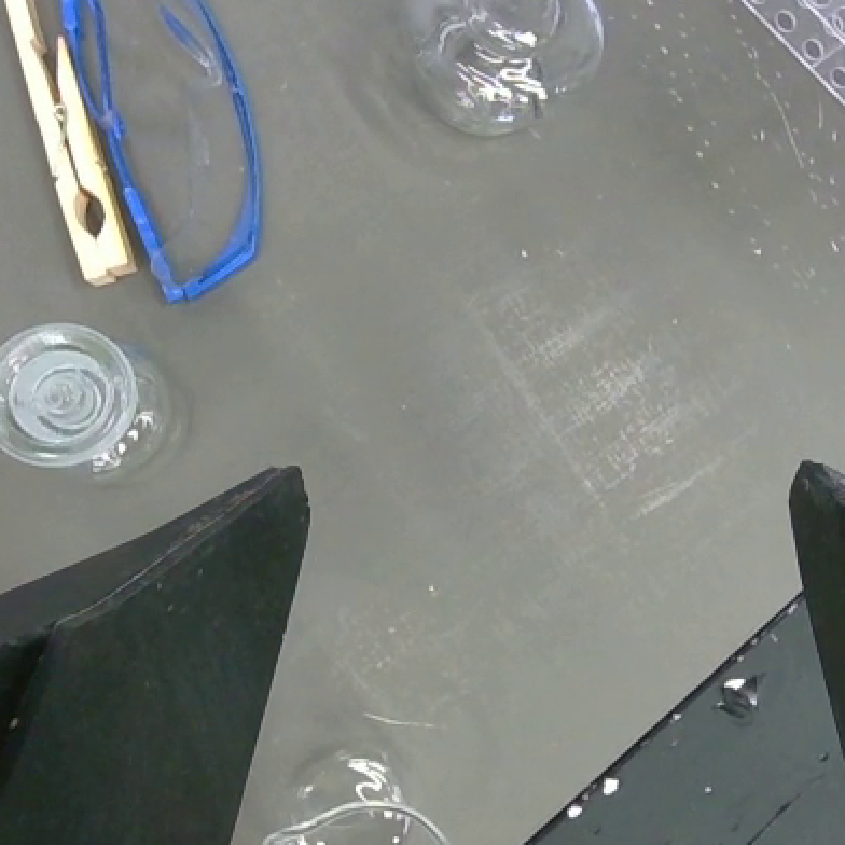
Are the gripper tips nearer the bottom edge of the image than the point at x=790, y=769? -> no
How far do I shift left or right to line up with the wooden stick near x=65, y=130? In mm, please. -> left: 174
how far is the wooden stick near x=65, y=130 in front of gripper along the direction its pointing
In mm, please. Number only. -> 180
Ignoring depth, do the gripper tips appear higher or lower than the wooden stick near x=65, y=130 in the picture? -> lower
